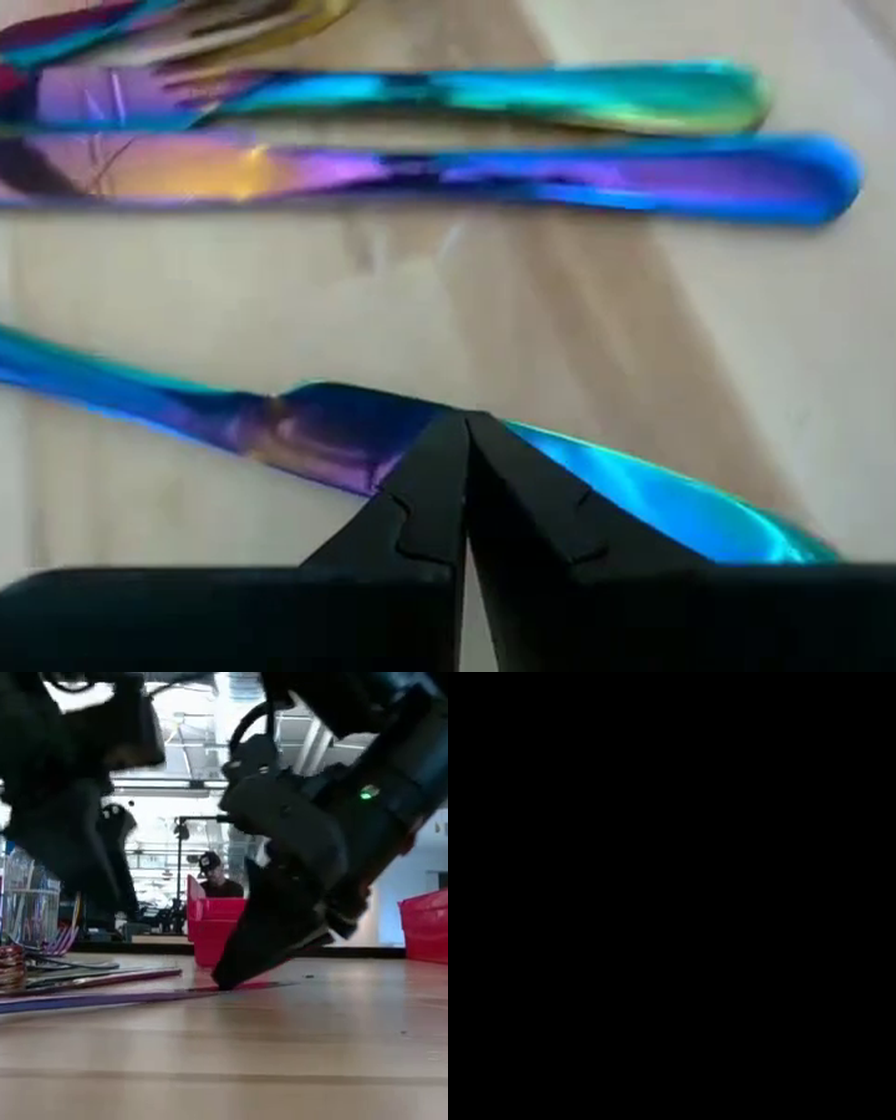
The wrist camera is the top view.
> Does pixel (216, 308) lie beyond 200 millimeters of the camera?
no
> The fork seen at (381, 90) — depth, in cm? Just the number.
18.0
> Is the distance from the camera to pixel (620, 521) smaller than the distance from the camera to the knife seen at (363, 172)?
yes
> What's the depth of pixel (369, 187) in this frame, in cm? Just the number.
17.1
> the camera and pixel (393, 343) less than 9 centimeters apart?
no
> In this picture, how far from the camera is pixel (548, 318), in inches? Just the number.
6.2
